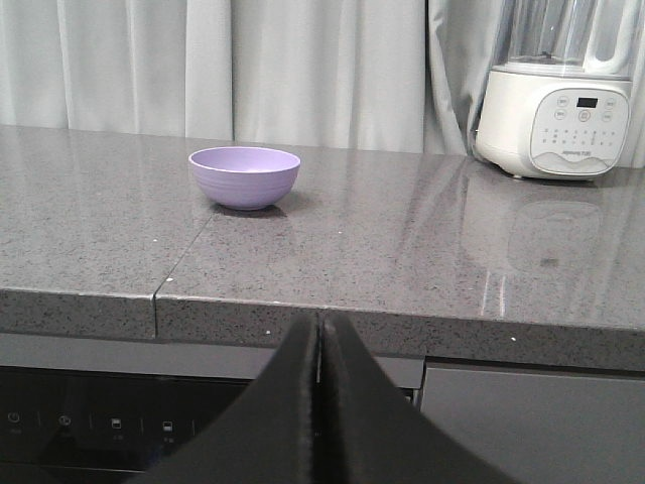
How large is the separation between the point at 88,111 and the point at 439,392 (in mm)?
869

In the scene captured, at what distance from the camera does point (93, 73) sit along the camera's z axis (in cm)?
96.5

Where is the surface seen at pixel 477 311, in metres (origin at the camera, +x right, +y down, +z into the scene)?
(0.126, 0.069, 0.407)

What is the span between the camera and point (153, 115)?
98.8cm

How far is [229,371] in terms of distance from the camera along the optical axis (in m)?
0.439

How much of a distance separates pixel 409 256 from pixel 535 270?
0.398 ft

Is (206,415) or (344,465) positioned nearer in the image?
(344,465)

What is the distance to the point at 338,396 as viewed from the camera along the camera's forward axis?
0.275 ft

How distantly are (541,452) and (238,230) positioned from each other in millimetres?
363

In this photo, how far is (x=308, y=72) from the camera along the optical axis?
954 mm

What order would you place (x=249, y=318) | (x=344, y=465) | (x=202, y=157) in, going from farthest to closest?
(x=202, y=157)
(x=249, y=318)
(x=344, y=465)

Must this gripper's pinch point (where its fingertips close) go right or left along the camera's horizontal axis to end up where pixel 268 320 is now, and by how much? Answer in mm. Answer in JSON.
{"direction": "left", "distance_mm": 44}

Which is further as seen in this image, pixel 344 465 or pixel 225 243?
pixel 225 243

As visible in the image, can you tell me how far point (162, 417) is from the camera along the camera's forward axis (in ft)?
1.509

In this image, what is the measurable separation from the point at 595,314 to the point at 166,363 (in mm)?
363

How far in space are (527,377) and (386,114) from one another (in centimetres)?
65.6

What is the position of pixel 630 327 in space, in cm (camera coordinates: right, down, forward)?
(24.4, 8.0, 40.0)

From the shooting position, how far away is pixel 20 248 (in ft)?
1.533

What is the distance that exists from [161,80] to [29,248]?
58.3 centimetres

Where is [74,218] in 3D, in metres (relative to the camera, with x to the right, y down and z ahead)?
(-0.269, -0.008, 0.546)

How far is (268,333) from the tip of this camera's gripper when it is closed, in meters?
0.297

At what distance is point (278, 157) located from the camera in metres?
0.658

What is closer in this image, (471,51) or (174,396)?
(174,396)

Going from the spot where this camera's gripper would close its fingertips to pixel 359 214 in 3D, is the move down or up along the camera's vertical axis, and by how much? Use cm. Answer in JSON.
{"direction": "up", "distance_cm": 4.5}

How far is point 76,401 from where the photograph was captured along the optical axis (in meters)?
0.454

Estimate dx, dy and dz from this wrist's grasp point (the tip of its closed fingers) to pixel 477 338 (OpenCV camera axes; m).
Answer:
(0.125, 0.061, 0.284)

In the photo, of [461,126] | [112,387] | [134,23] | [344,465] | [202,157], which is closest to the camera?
[344,465]
